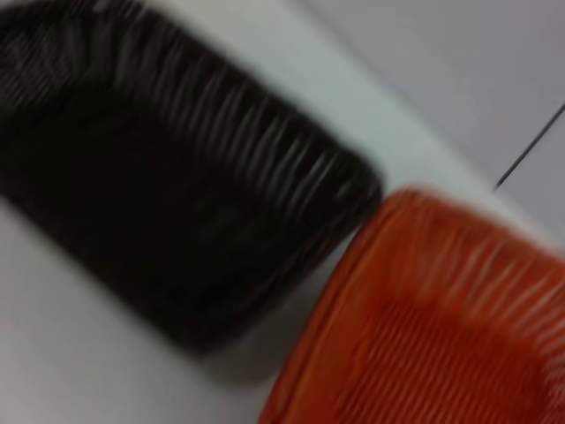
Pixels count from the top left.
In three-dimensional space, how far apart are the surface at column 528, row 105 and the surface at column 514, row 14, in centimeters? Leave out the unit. 8.2
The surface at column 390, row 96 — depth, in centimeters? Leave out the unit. 54.7
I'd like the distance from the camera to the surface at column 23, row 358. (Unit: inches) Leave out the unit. 12.5
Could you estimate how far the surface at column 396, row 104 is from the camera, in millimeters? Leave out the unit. 543
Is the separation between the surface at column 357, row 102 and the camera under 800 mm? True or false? true
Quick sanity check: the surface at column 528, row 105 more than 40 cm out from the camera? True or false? true
